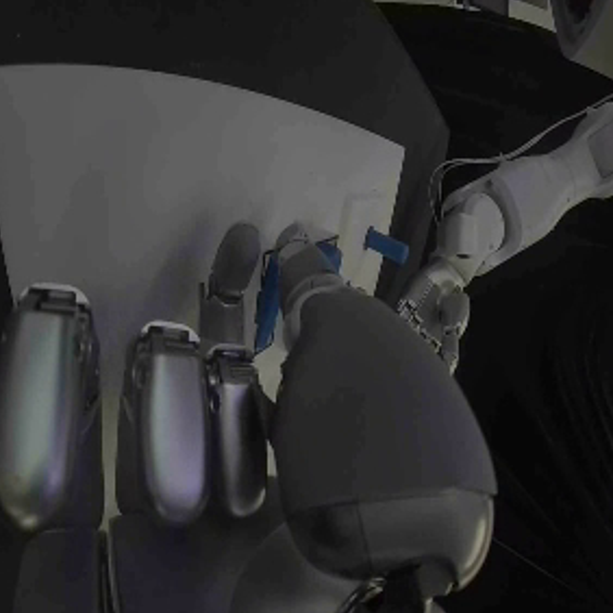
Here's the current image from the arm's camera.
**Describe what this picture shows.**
A robot hand with metallic grey fingers reaches over a pale table with blue objects on it, while another robotic arm and hand are visible on the right.

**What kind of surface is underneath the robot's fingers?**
It is a flat, pale tabletop with a dark area around it.

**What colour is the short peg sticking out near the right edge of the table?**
Blue

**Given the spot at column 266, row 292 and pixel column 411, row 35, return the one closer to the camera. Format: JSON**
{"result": "spot at column 266, row 292"}

